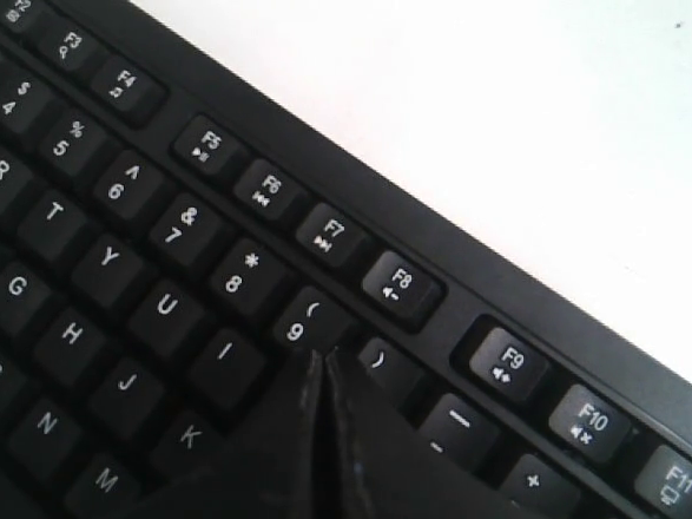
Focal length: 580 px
How far left/right, up/down and in/out from the fingertips is the keyboard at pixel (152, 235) in millimetres?
Answer: 40 mm to the left / 31 mm up / 32 mm forward
